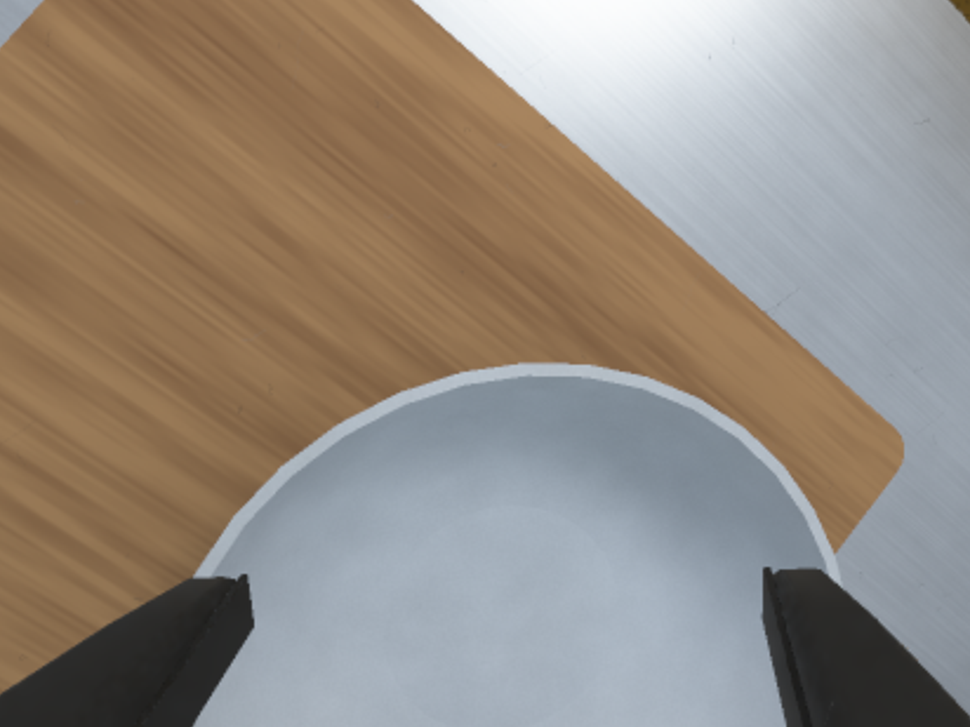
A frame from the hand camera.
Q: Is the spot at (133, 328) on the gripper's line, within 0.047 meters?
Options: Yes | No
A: No
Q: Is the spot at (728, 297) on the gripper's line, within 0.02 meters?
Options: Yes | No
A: No
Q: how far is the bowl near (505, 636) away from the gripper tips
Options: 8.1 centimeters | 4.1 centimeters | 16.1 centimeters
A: 16.1 centimeters
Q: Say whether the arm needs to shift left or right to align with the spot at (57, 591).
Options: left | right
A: left
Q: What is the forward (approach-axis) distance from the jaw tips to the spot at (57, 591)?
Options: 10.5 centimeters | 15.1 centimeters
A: 10.5 centimeters
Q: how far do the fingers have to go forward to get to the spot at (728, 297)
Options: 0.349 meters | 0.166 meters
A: 0.166 meters
